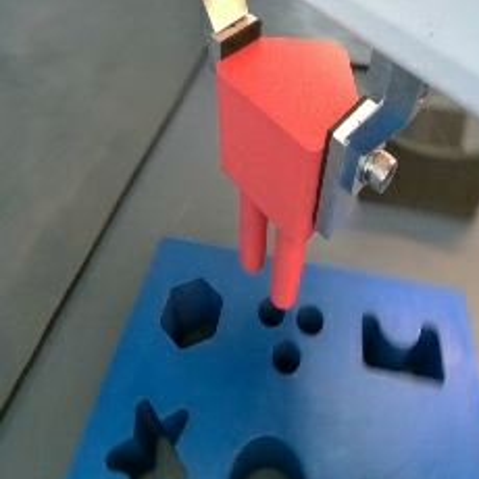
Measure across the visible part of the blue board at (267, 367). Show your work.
Real span ≈ 23.0 cm
Endpoints: (111, 367), (477, 367)
Apparent span = 477 - 111 = 366 px
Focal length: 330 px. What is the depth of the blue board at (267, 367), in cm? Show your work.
Distance from the camera = focal length · real span / apparent span = 330 · 23.0 / 366 = 20.7 cm
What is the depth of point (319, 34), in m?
0.505
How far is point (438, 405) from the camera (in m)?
0.190
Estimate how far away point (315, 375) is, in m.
0.201
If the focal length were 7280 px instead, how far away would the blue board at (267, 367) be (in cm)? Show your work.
Distance from the camera = focal length · real span / apparent span = 7280 · 23.0 / 366 = 457.5 cm
